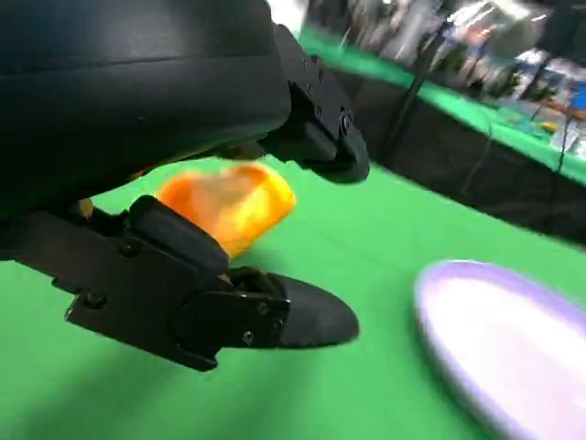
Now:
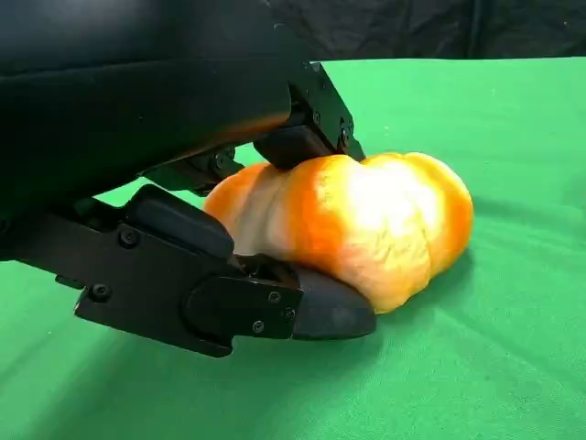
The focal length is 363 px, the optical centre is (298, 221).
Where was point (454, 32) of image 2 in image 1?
[379, 133]
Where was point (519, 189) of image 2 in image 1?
[364, 277]
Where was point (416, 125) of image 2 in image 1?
[322, 211]
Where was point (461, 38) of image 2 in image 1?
[382, 140]
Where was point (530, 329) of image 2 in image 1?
[338, 354]
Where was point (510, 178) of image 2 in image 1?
[362, 269]
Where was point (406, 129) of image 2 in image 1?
[314, 213]
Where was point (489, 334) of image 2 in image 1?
[317, 352]
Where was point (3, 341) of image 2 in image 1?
out of view
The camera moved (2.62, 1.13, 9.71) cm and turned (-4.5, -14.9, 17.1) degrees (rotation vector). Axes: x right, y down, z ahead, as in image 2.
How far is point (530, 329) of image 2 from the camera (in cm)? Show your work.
Same point in image 1: (338, 354)
Lens distortion: small
With the camera's turn undone = (338, 354) rotated by (4.5, 14.9, -17.1) degrees = (471, 299)
Parallax in x = 471 - 530 = -59 px
Pixels from centre = 471 - 298 = 173 px
Depth = (focal length × move right - pixels from centre × move ahead) / parallax = (363 × 2.62 - 173 × 9.71) / (-59) = (951.06 - 1679.83) / (-59) = -728.77 / (-59) = 12.4 cm
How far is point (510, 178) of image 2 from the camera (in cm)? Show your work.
Same point in image 1: (362, 269)
Lens distortion: small
With the camera's turn undone = (362, 269) rotated by (4.5, 14.9, -17.1) degrees = (473, 206)
Parallax in x = 473 - 510 = -37 px
Pixels from centre = 473 - 298 = 175 px
Depth = (focal length × move right - pixels from centre × move ahead) / parallax = (363 × 2.62 - 175 × 9.71) / (-37) = (951.06 - 1699.25) / (-37) = -748.19 / (-37) = 20.2 cm
